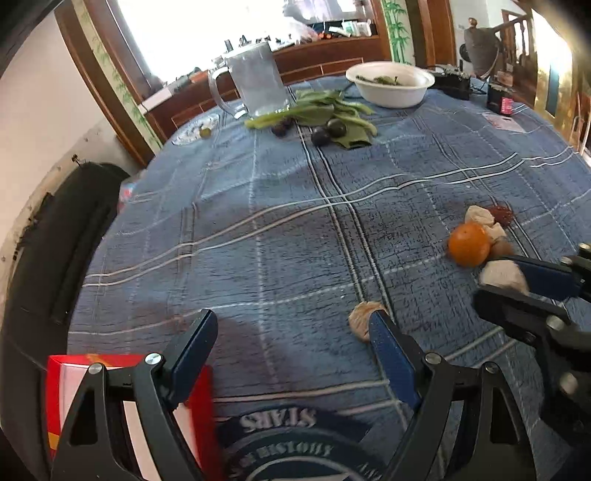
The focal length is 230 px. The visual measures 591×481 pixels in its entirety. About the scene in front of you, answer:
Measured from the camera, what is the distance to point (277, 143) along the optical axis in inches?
11.41

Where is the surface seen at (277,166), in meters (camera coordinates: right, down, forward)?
(-0.018, -0.098, 0.253)

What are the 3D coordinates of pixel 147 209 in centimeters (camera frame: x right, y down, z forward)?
(-22.0, -6.3, 29.1)

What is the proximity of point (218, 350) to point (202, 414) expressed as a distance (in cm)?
4.8

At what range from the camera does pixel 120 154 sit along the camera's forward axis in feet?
3.550

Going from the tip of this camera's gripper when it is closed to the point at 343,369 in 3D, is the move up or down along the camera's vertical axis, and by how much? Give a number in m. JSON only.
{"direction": "down", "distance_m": 0.033}

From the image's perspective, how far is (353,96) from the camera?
333 millimetres

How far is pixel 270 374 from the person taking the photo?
0.124 m

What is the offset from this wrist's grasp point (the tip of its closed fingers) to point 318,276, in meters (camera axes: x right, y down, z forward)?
(0.018, -0.017, 0.028)

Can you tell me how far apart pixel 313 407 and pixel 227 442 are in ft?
0.215

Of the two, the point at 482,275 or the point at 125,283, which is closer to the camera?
the point at 482,275

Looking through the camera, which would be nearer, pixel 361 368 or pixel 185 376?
pixel 185 376

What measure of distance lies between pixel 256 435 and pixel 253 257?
0.441ft

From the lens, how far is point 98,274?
0.233 m

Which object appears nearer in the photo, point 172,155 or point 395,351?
point 395,351

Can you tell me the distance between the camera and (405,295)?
0.439 ft

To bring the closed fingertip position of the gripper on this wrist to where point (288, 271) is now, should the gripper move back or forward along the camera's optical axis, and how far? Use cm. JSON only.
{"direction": "forward", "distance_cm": 3.8}

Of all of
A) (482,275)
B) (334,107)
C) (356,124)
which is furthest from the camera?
(334,107)

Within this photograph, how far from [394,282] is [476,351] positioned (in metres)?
0.076

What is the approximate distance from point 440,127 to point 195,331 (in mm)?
341

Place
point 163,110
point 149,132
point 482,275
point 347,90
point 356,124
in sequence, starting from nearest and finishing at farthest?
point 482,275, point 356,124, point 347,90, point 163,110, point 149,132

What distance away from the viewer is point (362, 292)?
14.4 centimetres

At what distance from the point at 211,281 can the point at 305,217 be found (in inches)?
3.77

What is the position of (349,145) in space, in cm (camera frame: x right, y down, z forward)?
(6.5, -12.1, 24.0)

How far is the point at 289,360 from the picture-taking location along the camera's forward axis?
12.4 centimetres

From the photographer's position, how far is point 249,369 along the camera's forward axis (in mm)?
130

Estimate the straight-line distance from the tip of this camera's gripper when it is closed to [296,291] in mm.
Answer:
28
